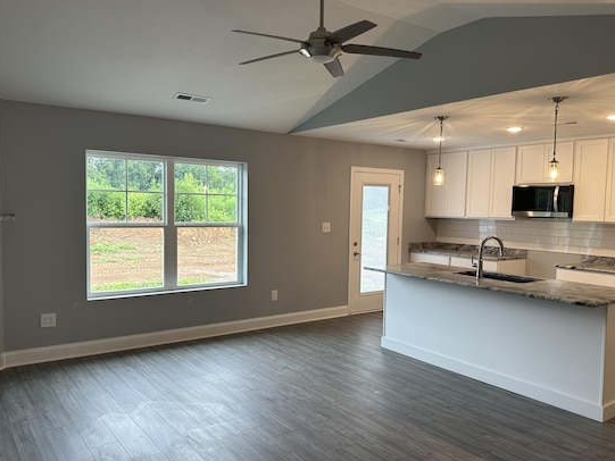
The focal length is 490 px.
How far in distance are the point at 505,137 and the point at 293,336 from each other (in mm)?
3399

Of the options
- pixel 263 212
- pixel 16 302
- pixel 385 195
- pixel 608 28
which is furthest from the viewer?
pixel 385 195

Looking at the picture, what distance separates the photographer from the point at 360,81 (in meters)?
4.77

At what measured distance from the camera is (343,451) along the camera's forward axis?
9.61 feet

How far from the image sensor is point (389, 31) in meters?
3.86

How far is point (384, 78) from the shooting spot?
4557 millimetres

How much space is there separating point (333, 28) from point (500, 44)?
48.7 inches

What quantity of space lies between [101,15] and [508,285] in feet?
11.9

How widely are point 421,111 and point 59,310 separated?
3.80 m

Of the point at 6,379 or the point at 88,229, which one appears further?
the point at 88,229

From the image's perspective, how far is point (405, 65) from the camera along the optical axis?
4337 mm

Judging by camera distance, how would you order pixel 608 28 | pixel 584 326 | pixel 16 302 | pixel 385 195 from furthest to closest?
pixel 385 195
pixel 16 302
pixel 584 326
pixel 608 28

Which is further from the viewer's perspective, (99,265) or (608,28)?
(99,265)

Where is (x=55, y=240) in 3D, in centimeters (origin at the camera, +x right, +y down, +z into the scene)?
(-234, 9, 455)

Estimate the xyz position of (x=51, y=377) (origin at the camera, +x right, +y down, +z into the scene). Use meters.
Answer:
(-2.15, 1.24, 4.11)

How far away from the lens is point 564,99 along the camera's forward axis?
361cm

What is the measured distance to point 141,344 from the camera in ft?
16.5

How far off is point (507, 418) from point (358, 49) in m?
2.71

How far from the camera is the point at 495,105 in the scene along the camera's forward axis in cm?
394

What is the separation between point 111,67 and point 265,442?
3.08 m

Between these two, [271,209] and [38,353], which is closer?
[38,353]

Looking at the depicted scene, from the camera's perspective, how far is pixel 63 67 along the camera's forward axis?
3862 millimetres

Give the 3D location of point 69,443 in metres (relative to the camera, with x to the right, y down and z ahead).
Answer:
(-1.46, 1.31, 2.99)
